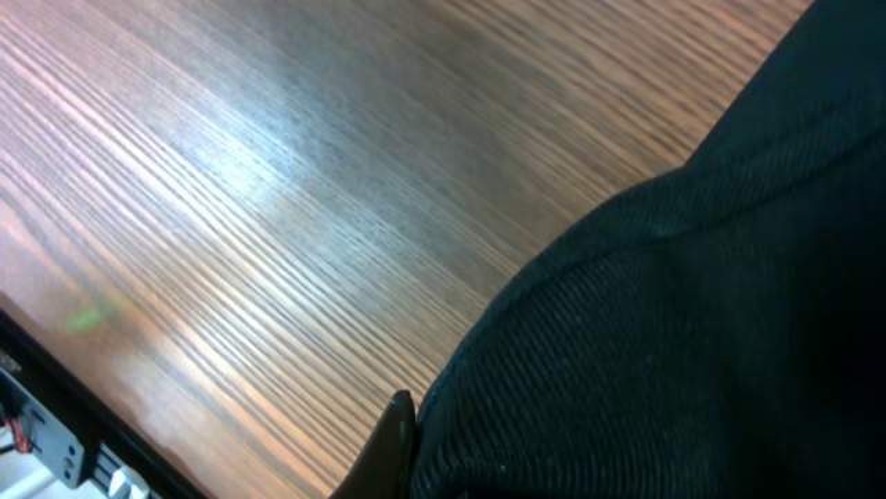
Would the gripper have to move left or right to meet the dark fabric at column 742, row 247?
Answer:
right
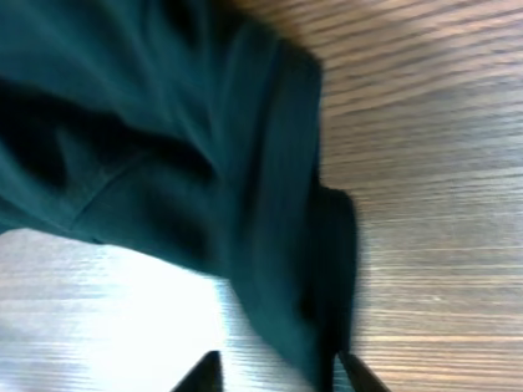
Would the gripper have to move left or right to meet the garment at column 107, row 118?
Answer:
left
